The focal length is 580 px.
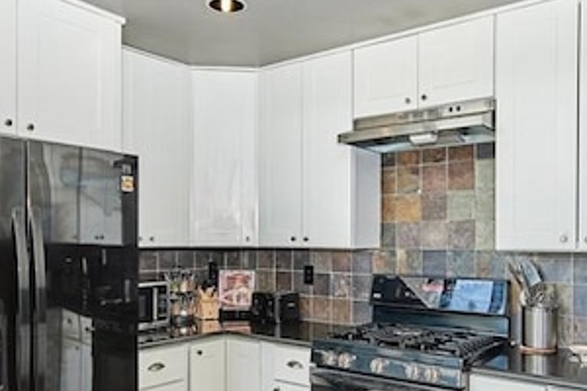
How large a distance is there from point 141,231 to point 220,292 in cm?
80

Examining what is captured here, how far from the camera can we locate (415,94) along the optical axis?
9.68ft

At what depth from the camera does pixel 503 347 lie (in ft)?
8.80

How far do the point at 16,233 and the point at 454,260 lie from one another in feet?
6.92

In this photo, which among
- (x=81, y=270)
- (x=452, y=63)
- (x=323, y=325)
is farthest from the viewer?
(x=323, y=325)

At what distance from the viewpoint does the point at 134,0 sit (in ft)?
8.70

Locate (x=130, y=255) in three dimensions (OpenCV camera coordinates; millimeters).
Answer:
(-728, 275, 2573)

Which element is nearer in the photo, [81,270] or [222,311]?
[81,270]

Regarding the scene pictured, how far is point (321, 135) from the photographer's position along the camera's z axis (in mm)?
3294

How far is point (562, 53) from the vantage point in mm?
2543

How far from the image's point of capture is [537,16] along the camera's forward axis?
262 centimetres

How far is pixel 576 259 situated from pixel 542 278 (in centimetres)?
18

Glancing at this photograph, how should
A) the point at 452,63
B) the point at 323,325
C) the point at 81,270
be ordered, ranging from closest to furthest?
the point at 81,270 < the point at 452,63 < the point at 323,325

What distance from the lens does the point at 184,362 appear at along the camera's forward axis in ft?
9.84

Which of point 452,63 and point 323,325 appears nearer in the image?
point 452,63

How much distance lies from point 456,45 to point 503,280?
3.79ft

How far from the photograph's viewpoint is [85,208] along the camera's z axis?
93.3 inches

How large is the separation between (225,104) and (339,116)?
2.49 ft

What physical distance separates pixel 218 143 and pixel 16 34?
1.40 m

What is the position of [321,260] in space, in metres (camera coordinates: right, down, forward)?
(0.18, 0.42, 3.61)

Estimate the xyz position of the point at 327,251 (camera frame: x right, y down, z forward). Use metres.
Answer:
(0.21, 0.36, 3.59)

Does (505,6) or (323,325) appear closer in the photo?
(505,6)

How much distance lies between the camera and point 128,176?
2.59 meters
